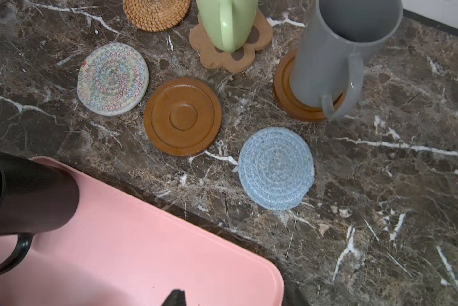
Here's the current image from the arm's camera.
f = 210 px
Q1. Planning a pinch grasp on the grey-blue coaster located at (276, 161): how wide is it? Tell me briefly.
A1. roughly 103 mm

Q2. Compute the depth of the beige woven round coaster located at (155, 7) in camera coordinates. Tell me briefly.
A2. Around 336 mm.

